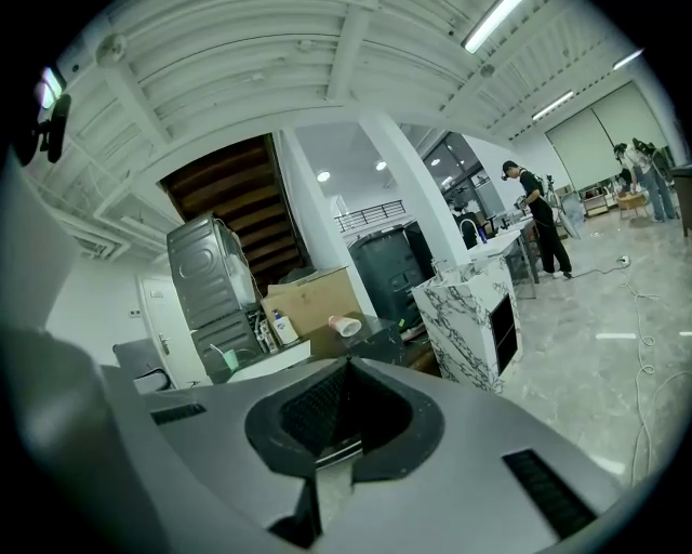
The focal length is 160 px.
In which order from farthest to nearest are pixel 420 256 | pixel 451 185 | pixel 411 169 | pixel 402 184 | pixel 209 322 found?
pixel 451 185
pixel 420 256
pixel 402 184
pixel 411 169
pixel 209 322

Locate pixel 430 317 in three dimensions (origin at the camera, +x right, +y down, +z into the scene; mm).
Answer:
(539, 253, 984)

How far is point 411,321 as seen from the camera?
4.537ft

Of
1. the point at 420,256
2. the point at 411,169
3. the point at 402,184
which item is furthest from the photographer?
the point at 420,256

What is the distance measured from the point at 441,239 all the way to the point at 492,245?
0.637m

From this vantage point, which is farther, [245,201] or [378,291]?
[245,201]

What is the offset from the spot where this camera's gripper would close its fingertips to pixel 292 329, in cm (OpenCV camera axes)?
(-30.4, 23.1, 75.9)

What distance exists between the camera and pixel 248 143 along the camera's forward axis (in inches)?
52.93

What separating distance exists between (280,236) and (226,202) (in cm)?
95.6

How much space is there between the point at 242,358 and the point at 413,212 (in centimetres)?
192.0

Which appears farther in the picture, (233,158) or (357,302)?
(233,158)

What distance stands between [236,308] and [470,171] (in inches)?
297.83

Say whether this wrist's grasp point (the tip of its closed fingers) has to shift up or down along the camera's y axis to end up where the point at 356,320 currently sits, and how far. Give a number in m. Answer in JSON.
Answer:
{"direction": "down", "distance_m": 0.098}

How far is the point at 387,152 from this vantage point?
4.521 ft

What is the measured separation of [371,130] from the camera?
4.592ft

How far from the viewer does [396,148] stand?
1262 millimetres

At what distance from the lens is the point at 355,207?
5.215 m

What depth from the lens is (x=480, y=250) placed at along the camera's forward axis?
4.321 feet

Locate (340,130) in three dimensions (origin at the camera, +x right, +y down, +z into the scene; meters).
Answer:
(-0.189, -3.485, 3.050)

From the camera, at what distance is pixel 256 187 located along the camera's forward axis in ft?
5.855

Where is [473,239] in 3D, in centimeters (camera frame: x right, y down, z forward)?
(175.6, -55.1, 193.7)

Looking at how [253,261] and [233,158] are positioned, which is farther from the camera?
[253,261]

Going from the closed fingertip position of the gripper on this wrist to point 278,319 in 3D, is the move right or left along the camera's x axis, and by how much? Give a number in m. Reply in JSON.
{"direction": "left", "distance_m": 0.377}

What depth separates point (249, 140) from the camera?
1.320 meters

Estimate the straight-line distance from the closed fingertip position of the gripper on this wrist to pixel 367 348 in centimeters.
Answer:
40.4

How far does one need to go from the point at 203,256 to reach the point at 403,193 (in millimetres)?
1848

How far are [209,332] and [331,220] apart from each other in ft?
4.231
